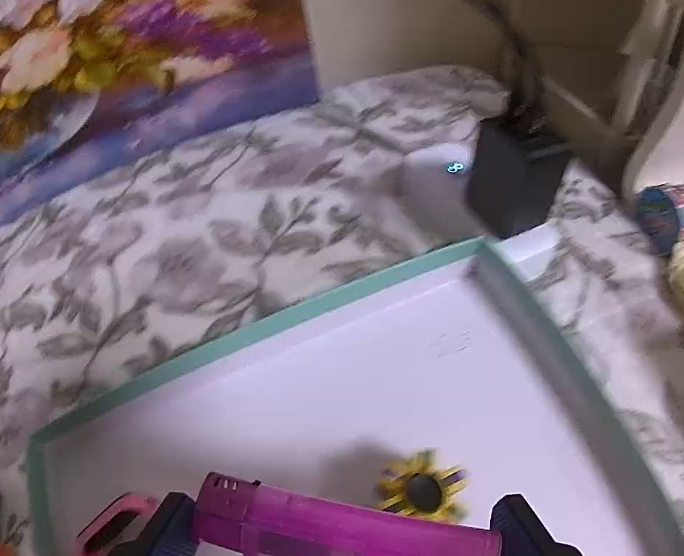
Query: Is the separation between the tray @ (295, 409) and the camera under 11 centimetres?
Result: No.
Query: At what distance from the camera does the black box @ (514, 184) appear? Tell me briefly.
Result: 22.2 centimetres from the camera.
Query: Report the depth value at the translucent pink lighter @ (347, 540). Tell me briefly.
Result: 9.3 centimetres, roughly.
